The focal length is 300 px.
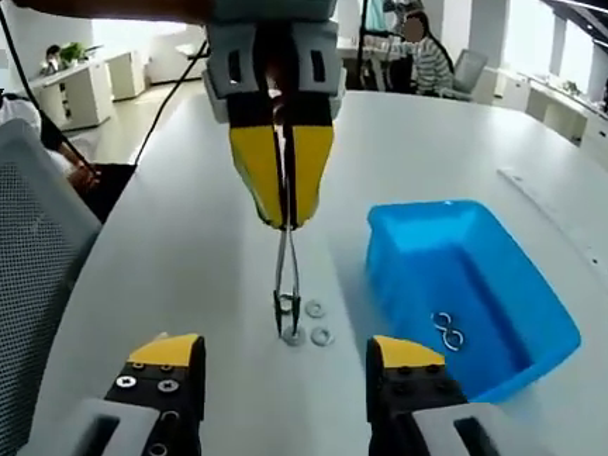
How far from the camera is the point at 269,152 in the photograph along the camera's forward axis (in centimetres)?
13.2

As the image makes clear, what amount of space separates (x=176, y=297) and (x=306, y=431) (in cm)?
13.9

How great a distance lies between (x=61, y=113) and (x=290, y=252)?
153.68 inches

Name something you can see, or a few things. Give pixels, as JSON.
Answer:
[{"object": "tweezers", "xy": [285, 269]}]

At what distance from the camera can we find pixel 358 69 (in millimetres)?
1790

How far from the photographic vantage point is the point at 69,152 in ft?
2.35

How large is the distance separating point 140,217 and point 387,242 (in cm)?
25.2

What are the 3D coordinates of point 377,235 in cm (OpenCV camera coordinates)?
(5.5, 0.6, 21.9)

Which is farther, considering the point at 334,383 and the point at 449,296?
the point at 449,296

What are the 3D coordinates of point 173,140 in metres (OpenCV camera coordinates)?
(-0.219, -0.146, 0.452)

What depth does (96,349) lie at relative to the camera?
166mm

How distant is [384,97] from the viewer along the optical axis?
2.356 ft

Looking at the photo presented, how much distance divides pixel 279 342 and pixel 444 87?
2.26 metres

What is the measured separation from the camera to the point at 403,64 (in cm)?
207.5

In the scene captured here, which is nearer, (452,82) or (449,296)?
(449,296)

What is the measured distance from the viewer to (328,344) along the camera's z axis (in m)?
0.20

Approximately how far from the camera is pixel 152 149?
42.0cm

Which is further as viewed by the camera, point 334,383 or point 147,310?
point 147,310
